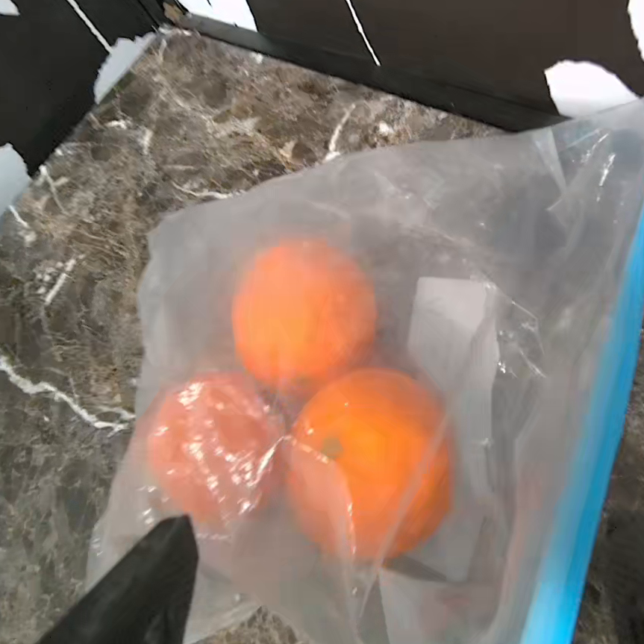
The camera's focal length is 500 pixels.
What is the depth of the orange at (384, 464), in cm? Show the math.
True size ~ 7.3 cm
Edge pixels: (290, 460), (452, 468)
Size in pixels = sqrt((452 - 290)**2 + (468 - 460)**2) = 162 px
Depth = focal length * true size / size in pixels = 500 * 7.3 / 162 = 22.5 cm
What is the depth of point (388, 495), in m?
0.207
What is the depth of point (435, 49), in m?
0.379
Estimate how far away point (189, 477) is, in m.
0.241
